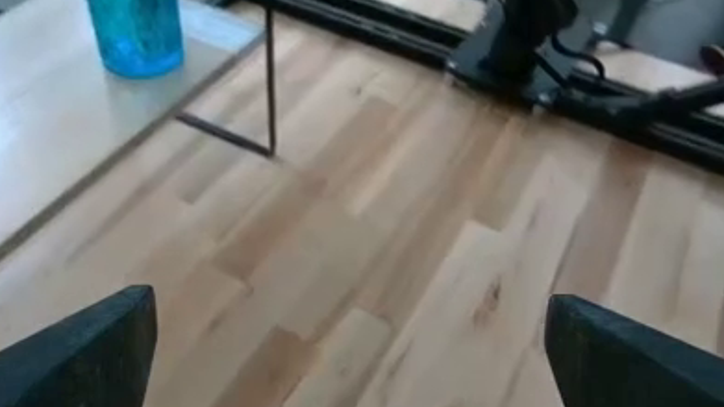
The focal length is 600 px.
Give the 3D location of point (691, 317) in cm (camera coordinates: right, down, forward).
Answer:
(27.6, 9.6, 52.7)

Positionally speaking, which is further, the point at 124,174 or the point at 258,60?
the point at 258,60

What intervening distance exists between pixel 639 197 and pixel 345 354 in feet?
1.150

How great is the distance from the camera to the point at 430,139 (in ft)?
2.138

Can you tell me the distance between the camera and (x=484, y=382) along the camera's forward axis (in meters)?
0.463

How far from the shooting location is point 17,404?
0.195 feet

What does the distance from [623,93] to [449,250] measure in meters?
0.320

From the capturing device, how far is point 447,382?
0.459 m

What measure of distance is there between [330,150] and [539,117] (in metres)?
0.246

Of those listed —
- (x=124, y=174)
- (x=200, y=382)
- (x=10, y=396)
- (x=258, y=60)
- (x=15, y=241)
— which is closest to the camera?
(x=10, y=396)

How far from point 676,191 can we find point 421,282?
30.0 cm

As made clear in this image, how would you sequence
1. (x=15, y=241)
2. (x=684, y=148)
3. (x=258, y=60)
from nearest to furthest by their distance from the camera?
(x=15, y=241) < (x=684, y=148) < (x=258, y=60)

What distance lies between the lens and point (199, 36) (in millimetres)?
480

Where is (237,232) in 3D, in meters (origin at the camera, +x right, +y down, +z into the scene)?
(-0.113, 0.026, 0.536)

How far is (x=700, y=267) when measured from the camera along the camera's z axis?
566mm

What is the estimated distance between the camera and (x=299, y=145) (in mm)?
624

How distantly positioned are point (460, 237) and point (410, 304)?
9.2 cm

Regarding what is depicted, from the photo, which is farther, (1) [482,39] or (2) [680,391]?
(1) [482,39]

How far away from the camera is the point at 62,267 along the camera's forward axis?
0.488m

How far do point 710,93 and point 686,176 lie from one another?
0.087m

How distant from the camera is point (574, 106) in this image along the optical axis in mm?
688

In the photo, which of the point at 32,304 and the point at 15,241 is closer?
the point at 15,241

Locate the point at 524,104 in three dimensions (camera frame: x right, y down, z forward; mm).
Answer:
(184, -113, 707)
